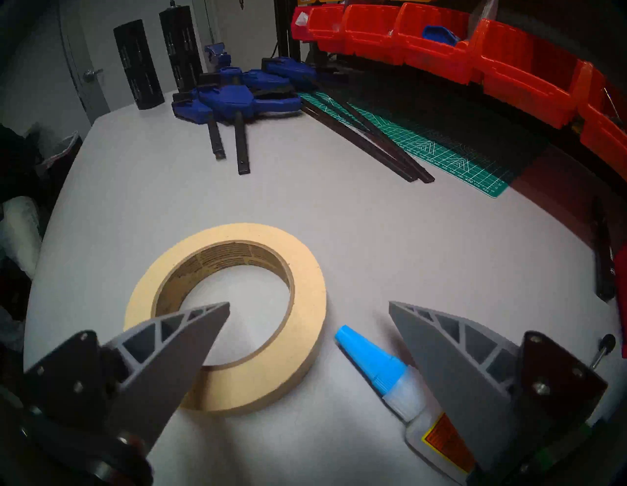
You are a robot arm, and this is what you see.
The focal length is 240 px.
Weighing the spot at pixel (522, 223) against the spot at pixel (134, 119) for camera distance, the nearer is the spot at pixel (522, 223).
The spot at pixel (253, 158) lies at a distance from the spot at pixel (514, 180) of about 30.3 cm.
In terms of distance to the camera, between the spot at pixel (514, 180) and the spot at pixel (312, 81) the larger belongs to the spot at pixel (312, 81).
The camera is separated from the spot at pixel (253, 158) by 28.1 cm.
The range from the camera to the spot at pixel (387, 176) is 24.4 cm.
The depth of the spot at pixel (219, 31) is 156.0 cm.
